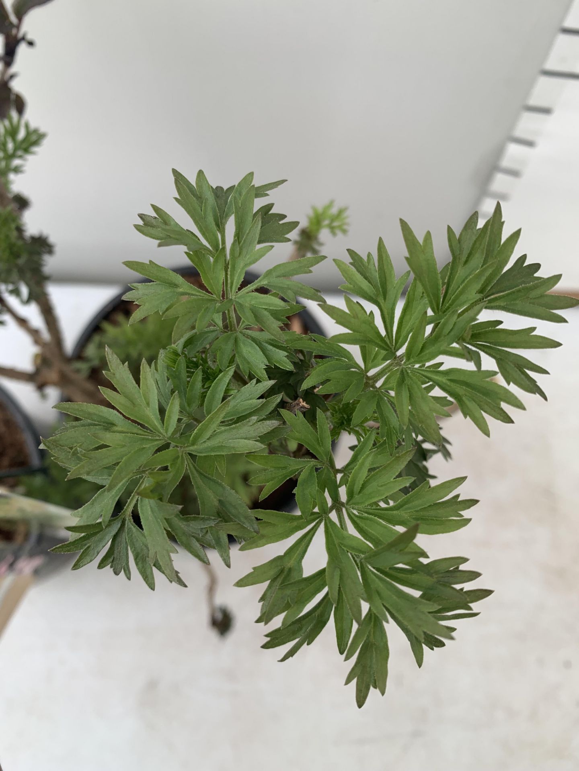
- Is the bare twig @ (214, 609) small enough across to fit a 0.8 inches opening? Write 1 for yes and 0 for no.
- 1
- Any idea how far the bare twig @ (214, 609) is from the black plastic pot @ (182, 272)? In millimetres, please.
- The bare twig @ (214, 609) and the black plastic pot @ (182, 272) are 193 millimetres apart.
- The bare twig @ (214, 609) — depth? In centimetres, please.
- The distance between the lens and the bare twig @ (214, 609) is 41.1 centimetres.
